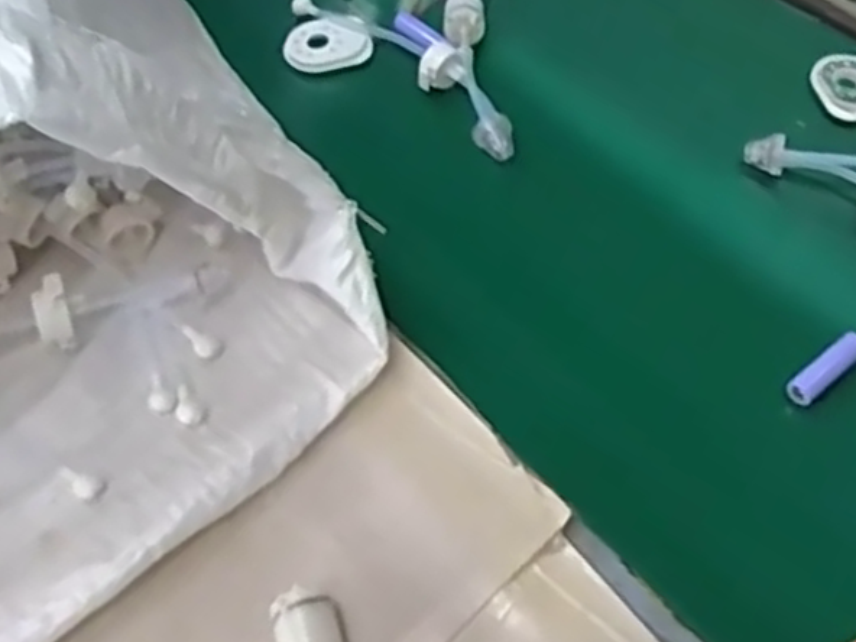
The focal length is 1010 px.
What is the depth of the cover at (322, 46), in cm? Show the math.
Opposite edges: (282, 47), (373, 47)
Physical size: about 6.1 cm
Size in the image = 373 - 282 = 91 px
Distance from the camera = focal length * physical size / size in the image = 1010 * 6.1 / 91 = 67.7 cm
